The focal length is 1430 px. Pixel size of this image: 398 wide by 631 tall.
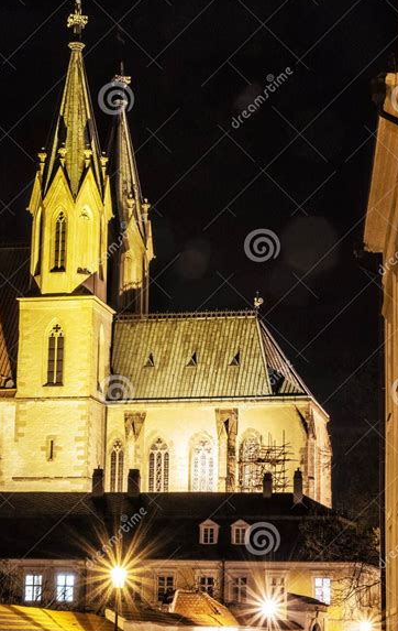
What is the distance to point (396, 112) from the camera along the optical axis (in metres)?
19.5

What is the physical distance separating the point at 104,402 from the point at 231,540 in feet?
48.8

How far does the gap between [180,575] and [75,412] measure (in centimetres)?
1379

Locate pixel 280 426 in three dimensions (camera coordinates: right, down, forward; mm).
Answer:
(4450, 6034, 77537)

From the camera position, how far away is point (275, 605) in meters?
60.8

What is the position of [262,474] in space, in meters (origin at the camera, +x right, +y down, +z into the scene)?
(3.38, 8.46, 76.19)

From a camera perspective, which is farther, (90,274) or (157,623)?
(90,274)

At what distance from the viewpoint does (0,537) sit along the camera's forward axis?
67.0m

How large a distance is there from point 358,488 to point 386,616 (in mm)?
30152

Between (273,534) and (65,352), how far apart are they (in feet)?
53.6

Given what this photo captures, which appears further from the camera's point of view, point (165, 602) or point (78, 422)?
point (78, 422)

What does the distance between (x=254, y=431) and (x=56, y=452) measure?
11.0 meters

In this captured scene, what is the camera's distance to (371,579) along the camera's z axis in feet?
198

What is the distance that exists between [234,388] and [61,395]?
9916 mm

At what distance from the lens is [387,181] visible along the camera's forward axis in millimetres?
22920

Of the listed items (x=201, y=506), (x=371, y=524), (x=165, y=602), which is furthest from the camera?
(x=201, y=506)

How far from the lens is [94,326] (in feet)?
251

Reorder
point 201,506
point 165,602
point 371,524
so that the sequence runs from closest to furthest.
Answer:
point 371,524 < point 165,602 < point 201,506

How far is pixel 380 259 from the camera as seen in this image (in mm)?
30119

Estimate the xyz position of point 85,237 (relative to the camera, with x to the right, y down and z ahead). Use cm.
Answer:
(-607, -417, 7619)

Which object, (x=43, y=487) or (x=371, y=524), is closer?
(x=371, y=524)

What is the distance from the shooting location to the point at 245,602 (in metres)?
62.5

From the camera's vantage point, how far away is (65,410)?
247 feet
